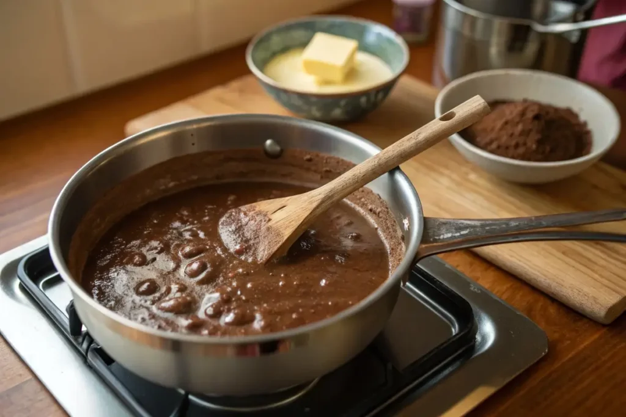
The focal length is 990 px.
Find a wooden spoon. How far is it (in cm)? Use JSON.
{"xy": [301, 210], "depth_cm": 62.7}
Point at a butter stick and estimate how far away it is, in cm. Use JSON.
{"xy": [329, 57], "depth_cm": 80.3}
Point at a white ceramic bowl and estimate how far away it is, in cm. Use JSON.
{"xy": [540, 93], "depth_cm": 81.5}
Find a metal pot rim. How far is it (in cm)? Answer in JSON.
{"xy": [227, 339], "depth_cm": 51.9}
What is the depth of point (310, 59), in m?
0.804
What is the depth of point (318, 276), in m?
0.623
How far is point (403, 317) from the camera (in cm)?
64.0
